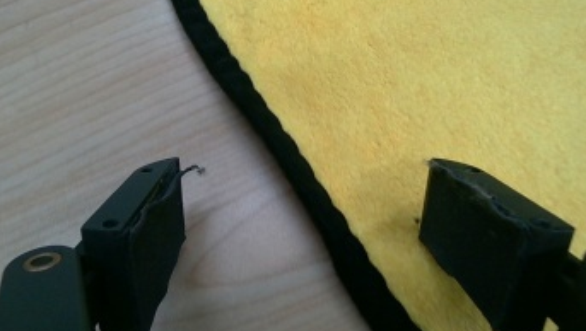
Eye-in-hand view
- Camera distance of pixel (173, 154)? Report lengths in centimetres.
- As far as I can tell, pixel (173, 154) is 11.9 cm from the camera.
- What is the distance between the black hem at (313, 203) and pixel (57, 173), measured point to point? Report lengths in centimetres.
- The straight-line distance between the black hem at (313, 203) and pixel (57, 173) is 8.2 cm.
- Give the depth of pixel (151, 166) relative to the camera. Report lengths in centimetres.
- The z-distance from the camera to pixel (151, 166) is 8.7 cm.
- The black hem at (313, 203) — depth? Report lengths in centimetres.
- The distance from the camera to the black hem at (313, 203) is 11.4 cm.
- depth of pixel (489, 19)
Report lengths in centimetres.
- Pixel (489, 19) appears at a camera distance of 15.2 cm.
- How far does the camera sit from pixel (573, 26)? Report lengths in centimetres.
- Measured from the camera, pixel (573, 26) is 15.3 cm away.
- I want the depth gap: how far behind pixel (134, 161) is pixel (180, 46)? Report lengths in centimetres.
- The additional distance from the camera to pixel (180, 46), beyond pixel (134, 161), is 2.1 cm.
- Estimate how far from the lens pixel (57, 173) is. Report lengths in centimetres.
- In this image, the depth of pixel (57, 173) is roughly 11.3 cm.
